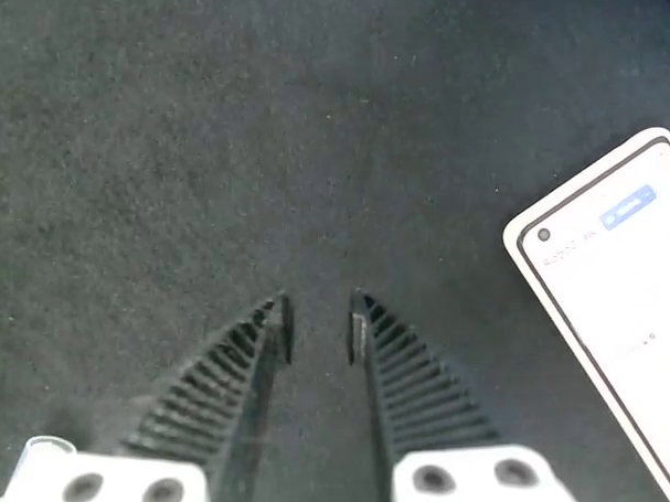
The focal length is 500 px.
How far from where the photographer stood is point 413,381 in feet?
0.326

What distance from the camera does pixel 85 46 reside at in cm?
17.6

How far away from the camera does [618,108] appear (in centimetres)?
18.7

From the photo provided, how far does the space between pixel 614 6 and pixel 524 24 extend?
0.111ft

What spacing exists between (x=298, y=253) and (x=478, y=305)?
0.071 metres

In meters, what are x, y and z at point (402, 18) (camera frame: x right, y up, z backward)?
(0.024, 0.084, -0.181)

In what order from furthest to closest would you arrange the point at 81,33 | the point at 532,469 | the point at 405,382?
1. the point at 81,33
2. the point at 405,382
3. the point at 532,469

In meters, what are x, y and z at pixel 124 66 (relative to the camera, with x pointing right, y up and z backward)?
(-0.076, 0.066, -0.177)

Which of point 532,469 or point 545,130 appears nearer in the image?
point 532,469

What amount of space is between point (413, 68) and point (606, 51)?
0.072 meters

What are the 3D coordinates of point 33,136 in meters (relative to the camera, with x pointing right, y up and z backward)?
(-0.108, 0.041, -0.178)

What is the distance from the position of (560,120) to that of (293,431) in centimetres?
15.4

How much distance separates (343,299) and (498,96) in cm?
9.4

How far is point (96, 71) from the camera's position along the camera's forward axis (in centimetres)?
17.7

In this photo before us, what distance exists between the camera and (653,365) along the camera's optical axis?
0.636 feet

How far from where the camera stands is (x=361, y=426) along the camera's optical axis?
0.193 m

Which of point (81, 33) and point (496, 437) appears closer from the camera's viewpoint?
point (496, 437)

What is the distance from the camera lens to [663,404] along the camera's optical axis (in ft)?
0.642

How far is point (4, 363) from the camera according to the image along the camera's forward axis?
184 millimetres

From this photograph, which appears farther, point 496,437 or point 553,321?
point 553,321

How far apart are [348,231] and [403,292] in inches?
1.24

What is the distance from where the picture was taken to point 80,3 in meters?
0.175

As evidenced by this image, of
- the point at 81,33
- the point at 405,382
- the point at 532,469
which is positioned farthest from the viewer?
the point at 81,33
